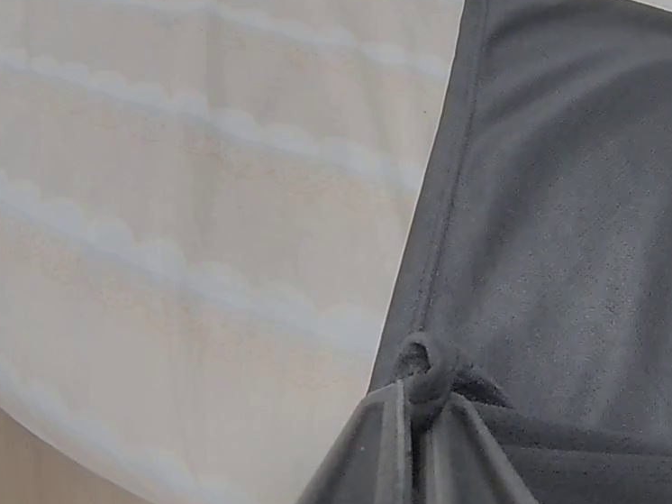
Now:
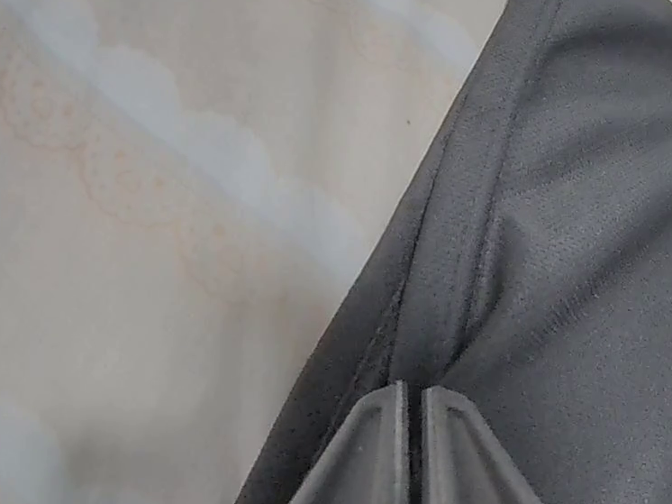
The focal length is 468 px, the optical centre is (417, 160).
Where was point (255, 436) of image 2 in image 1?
[399, 264]
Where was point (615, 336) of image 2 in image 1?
[580, 179]
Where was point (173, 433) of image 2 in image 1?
[360, 272]
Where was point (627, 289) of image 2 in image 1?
[580, 154]
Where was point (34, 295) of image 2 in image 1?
[275, 235]
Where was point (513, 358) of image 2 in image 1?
[517, 200]
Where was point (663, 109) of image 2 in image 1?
[578, 53]
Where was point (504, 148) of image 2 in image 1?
[479, 107]
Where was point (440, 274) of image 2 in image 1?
[464, 171]
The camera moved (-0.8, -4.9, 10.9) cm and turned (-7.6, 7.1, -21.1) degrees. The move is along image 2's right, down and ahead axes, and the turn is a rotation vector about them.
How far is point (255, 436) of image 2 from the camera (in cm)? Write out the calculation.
In image 1: (399, 264)
Lens distortion: too large to triangulate
Depth by eye ~ 8.5 cm
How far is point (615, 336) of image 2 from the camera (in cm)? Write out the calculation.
In image 1: (580, 179)
Lens distortion: too large to triangulate
Depth by eye ~ 12.5 cm
